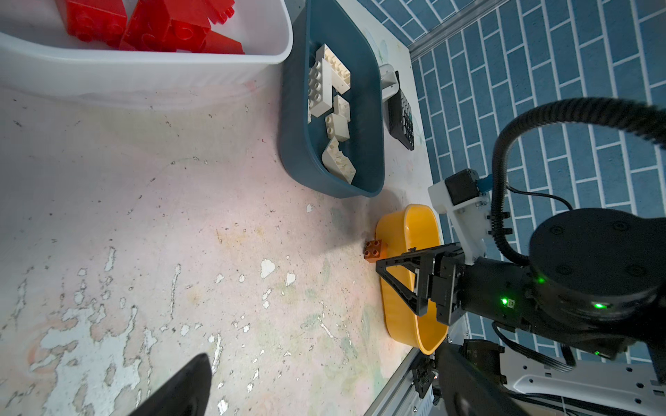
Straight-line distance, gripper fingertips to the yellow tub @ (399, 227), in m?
~0.332 meters

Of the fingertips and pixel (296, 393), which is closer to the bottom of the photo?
pixel (296, 393)

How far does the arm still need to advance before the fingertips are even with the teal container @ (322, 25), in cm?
~36.8 centimeters

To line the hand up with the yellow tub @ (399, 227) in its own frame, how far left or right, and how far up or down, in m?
0.130 meters right, 0.093 meters down

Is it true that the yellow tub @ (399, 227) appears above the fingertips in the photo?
yes

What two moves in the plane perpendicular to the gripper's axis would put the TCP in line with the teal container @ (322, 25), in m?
0.002 meters right, 0.181 meters up

